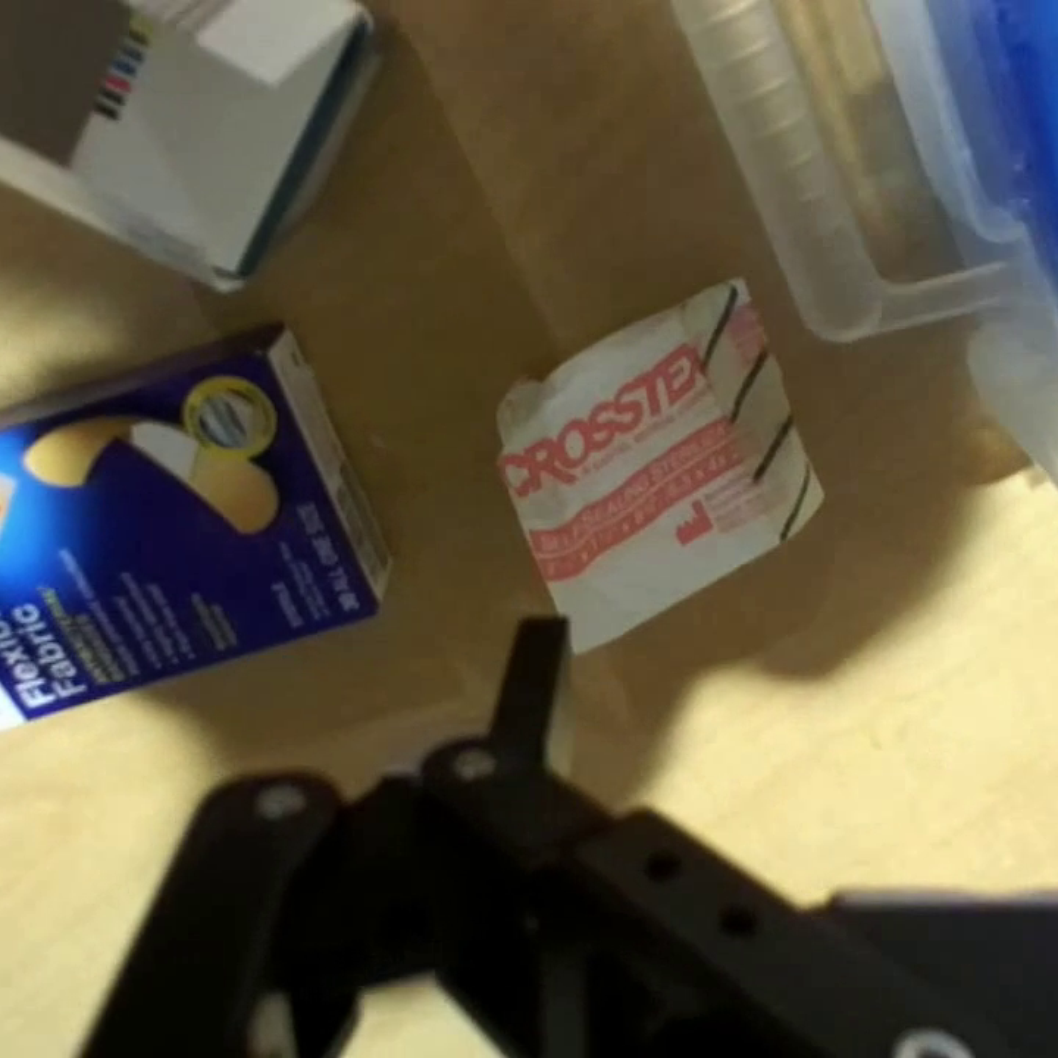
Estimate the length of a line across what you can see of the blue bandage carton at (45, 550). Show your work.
Real size: about 7.2 cm
Opposite edges: (1, 419), (96, 701)
Size in the image = sqrt((96 - 1)^2 + (701 - 419)^2) = 298 px
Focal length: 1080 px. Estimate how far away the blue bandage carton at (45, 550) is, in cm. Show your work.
Depth = focal length * real size / size in the image = 1080 * 7.2 / 298 = 26.1 cm
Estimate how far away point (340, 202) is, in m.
0.26
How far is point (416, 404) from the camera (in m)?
0.28
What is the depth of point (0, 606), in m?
0.25
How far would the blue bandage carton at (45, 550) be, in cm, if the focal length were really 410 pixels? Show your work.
Depth = focal length * real size / size in the image = 410 * 7.2 / 298 = 9.9 cm
